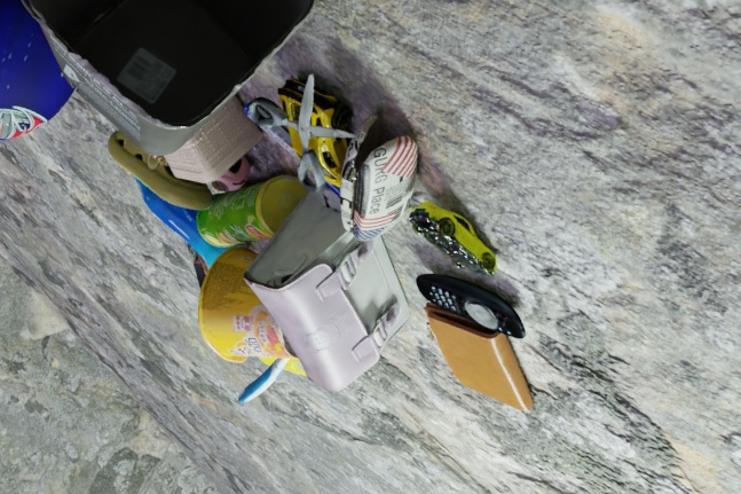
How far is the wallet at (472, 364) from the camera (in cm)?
116.5
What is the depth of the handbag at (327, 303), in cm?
116.9
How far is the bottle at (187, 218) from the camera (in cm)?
145.7
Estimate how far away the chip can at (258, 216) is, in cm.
127.7
